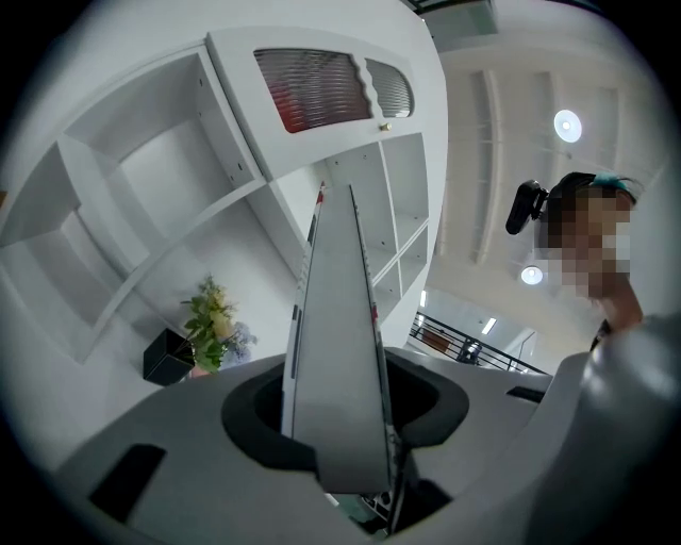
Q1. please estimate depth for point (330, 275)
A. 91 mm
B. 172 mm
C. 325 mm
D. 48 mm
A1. A

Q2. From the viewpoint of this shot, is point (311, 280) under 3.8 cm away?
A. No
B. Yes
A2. A

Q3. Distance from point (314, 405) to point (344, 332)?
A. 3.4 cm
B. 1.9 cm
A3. A

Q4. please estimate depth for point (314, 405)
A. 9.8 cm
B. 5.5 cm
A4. B

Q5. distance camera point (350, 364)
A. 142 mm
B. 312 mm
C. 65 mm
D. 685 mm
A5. C

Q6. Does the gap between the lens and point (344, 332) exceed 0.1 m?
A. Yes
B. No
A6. B

